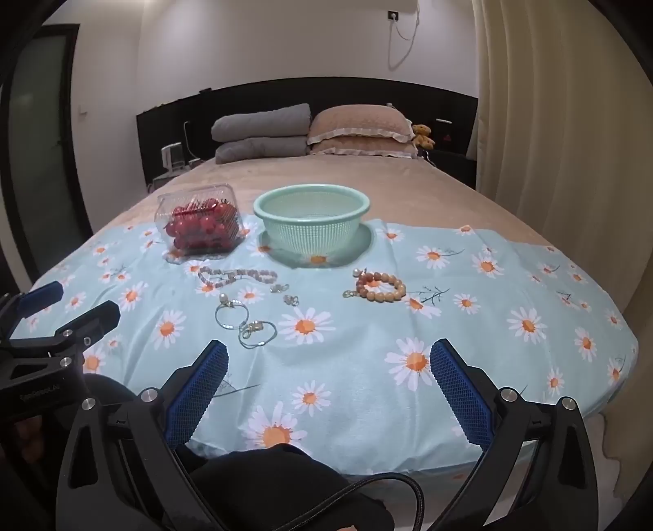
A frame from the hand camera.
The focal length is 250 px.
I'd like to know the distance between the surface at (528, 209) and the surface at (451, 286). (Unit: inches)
Around 48.6 in.
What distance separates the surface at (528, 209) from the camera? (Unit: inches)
Around 40.8 in.
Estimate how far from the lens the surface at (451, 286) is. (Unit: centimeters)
Around 33.9 cm.
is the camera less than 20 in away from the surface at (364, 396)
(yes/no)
Yes.
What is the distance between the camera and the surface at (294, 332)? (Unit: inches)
Around 11.0 in.
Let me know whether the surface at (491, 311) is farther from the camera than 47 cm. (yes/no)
No.
